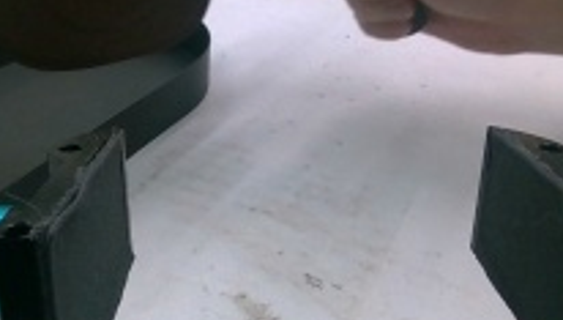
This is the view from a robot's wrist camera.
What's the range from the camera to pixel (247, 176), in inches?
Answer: It's 12.0 inches away.
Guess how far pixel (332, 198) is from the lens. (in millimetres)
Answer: It's 296 millimetres away.
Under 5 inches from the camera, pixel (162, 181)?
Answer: no
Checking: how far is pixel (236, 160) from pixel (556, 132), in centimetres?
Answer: About 20.2 centimetres, straight-line.
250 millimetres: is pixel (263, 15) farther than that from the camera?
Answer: yes
